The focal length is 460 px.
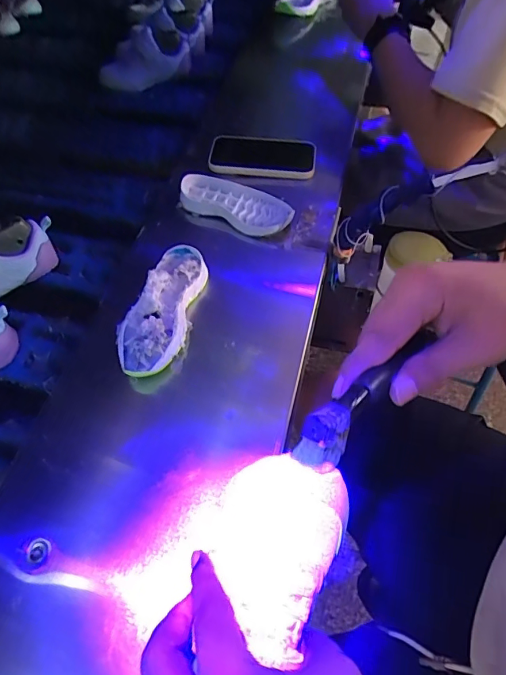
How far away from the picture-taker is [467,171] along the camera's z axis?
16.86 inches

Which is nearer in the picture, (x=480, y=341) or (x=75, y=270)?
(x=480, y=341)

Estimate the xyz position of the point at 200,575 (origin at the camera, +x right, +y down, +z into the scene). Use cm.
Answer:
(-2.8, 12.6, 24.2)

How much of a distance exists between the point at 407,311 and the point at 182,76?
34.93 inches

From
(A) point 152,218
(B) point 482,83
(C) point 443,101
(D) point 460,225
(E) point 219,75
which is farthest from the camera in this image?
(E) point 219,75

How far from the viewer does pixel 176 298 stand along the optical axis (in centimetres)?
51.8

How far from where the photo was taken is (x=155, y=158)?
0.785 metres

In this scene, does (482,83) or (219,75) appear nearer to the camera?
(482,83)

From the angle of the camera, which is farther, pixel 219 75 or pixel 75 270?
pixel 219 75

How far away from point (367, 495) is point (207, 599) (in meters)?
0.415

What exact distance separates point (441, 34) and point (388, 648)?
3.527ft

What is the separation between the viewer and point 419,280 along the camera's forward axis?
0.276 meters

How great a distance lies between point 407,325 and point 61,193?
25.54 inches

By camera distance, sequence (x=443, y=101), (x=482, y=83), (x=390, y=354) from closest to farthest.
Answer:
1. (x=390, y=354)
2. (x=482, y=83)
3. (x=443, y=101)

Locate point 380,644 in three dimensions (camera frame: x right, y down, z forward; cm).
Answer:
(13.1, 31.5, 46.9)

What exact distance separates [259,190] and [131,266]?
8.26 inches

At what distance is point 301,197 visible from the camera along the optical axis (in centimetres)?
66.0

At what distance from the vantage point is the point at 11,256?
0.577 meters

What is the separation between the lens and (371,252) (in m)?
0.650

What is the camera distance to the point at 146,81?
96.0 cm

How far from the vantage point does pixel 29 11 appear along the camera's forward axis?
1.118 metres

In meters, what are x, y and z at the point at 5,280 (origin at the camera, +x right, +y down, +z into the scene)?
(-0.314, -0.072, 0.580)

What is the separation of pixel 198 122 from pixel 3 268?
1.758ft
